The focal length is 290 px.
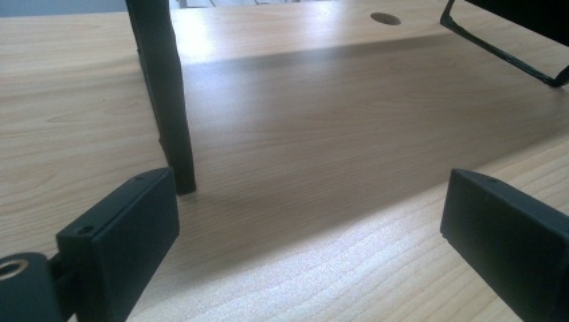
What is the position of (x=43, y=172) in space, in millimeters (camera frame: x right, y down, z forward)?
(-139, 7, 168)

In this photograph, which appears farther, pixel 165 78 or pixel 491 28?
pixel 491 28

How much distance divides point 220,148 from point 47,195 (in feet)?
0.325

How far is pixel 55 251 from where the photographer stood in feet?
0.450

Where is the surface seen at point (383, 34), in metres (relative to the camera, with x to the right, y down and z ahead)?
(0.127, -0.161, 0.367)

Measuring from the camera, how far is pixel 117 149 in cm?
18.6

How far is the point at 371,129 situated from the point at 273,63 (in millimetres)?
119

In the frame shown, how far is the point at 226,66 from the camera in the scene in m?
0.271

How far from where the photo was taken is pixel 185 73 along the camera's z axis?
256 mm

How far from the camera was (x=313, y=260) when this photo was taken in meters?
0.149

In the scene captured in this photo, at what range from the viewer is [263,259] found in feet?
0.480

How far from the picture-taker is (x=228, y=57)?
28.4 cm

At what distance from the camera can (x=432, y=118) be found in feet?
0.818

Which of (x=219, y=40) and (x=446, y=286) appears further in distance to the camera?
(x=219, y=40)

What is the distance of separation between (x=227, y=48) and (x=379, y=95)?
0.515 ft

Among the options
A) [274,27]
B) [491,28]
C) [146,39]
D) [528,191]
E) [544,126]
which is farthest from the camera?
[491,28]

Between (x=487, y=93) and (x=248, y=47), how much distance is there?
0.811ft
